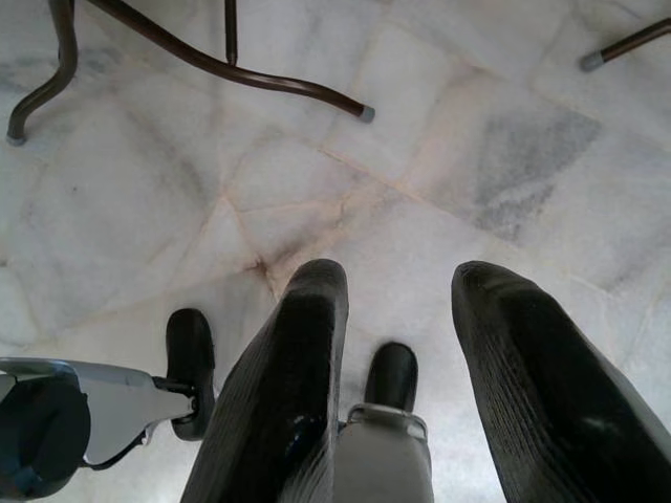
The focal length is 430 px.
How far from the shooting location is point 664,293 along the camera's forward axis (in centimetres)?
62.8

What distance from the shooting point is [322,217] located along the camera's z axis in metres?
0.69

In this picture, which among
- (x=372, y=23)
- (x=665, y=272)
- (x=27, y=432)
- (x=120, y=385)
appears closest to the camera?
(x=27, y=432)

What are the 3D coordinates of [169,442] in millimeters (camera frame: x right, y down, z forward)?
(-259, 304, 656)

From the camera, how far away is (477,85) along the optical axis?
0.70 meters

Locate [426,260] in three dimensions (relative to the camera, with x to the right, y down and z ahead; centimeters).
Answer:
(14.1, 2.1, 66.3)

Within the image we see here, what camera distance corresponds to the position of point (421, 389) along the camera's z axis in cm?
63.5

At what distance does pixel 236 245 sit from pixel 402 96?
1.212 ft

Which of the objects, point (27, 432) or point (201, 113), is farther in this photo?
point (201, 113)

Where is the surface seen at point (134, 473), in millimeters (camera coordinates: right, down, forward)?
(-312, 350, 653)

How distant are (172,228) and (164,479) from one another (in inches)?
15.43

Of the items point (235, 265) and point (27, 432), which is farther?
point (235, 265)

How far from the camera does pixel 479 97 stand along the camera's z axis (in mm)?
696

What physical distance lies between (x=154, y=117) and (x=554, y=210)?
684 millimetres

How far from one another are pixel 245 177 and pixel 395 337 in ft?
1.17

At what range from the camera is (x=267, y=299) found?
26.56 inches

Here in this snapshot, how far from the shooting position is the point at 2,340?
700 mm

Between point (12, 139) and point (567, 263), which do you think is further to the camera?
point (12, 139)

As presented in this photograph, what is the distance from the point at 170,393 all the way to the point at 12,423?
0.23 metres

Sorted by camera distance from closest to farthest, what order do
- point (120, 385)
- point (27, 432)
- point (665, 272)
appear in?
point (27, 432) → point (120, 385) → point (665, 272)

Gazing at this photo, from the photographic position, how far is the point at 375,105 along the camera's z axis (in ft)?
2.33

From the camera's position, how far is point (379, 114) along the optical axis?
0.71 metres

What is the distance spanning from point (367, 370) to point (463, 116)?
43.6 centimetres
